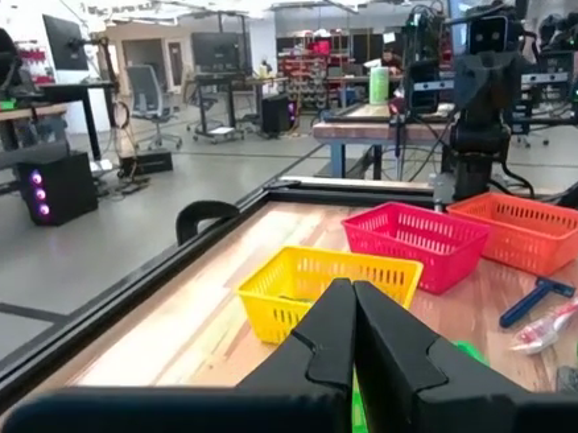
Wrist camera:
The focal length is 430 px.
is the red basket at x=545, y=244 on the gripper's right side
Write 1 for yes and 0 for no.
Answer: 1
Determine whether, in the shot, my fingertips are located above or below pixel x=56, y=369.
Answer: above
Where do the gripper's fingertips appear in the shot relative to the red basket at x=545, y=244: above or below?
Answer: below
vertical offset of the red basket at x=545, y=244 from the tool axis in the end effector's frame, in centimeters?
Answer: down 12.0 cm
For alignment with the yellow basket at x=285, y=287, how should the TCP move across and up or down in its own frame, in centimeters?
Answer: left 4.1 cm, down 15.6 cm
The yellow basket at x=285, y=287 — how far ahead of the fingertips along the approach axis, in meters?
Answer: 0.317 m
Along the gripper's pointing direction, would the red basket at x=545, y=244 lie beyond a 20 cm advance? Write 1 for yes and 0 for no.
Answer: 1
